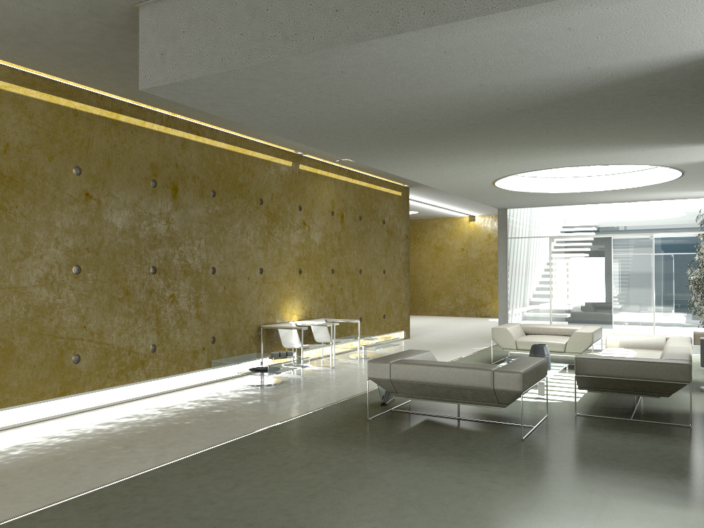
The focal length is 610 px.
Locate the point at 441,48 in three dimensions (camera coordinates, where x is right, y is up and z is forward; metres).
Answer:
(0.52, 1.25, 3.53)

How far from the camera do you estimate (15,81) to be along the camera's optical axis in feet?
18.4

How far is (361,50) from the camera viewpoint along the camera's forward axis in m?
3.56

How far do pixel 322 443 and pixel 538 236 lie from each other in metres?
8.02

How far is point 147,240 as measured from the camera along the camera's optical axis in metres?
6.95

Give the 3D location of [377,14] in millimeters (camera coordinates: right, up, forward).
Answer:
(143, 1386, 3382)

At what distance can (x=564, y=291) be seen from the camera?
1150 centimetres

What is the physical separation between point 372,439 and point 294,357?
3047 millimetres

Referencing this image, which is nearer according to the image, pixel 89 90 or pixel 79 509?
pixel 79 509

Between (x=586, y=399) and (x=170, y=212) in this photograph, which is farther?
(x=170, y=212)

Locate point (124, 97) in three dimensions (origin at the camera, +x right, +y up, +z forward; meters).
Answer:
(-2.44, 1.79, 6.53)

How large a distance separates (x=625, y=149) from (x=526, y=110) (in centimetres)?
214

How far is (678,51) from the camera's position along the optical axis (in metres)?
3.58

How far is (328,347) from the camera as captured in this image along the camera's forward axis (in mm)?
10249

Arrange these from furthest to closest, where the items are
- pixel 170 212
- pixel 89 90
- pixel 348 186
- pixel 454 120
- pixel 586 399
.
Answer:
pixel 348 186 > pixel 170 212 > pixel 586 399 > pixel 89 90 > pixel 454 120

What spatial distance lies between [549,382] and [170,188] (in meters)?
5.32

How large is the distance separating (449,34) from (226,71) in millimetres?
1461

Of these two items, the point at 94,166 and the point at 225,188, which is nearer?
the point at 94,166

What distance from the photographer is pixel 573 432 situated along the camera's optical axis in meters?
5.36

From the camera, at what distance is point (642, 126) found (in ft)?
17.7

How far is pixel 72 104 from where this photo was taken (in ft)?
20.1

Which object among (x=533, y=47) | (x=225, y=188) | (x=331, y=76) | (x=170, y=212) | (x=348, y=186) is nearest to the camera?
(x=533, y=47)

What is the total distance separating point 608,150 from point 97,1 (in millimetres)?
5049
